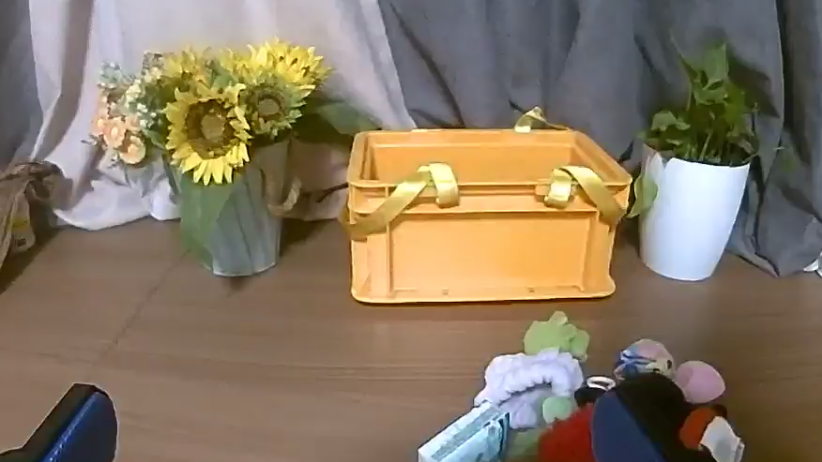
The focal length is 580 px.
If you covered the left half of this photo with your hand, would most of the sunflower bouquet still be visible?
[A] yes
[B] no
B
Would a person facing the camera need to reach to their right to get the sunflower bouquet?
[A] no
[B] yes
B
